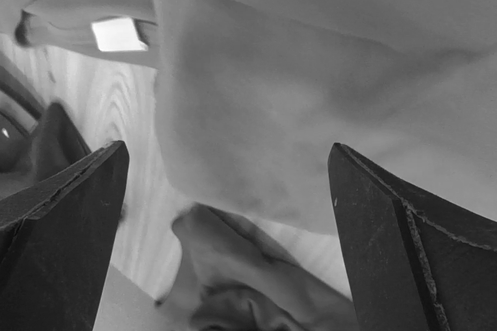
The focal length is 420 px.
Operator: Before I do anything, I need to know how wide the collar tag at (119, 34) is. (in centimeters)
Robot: Approximately 1.9cm
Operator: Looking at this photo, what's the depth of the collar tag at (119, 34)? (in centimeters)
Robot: Approximately 24.2cm
